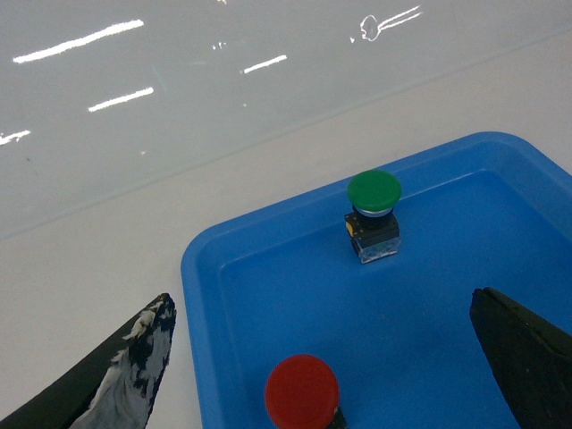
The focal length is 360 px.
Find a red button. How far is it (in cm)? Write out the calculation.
Location: (302, 389)
Edge pixels: (265, 391), (339, 391)
Apparent size = 339 - 265 = 74 px
Real size ~ 3.7 cm
Depth = focal length * real size / apparent size = 360 * 3.7 / 74 = 18.0 cm
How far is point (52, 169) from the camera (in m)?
0.40
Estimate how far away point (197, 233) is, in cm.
35.8
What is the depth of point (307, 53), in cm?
42.1
